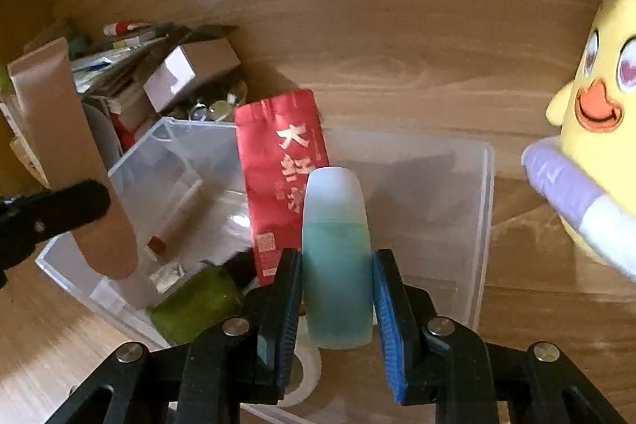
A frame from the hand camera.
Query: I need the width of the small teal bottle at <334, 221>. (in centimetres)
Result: I'd put it at 2.4 cm.
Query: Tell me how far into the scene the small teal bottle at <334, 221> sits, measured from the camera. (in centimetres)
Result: Close to 12.3 cm.
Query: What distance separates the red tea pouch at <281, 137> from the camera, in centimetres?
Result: Approximately 21.7 cm.
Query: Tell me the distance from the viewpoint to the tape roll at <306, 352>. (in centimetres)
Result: That's 15.2 cm.
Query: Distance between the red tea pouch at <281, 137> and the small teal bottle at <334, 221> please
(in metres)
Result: approx 0.108 m
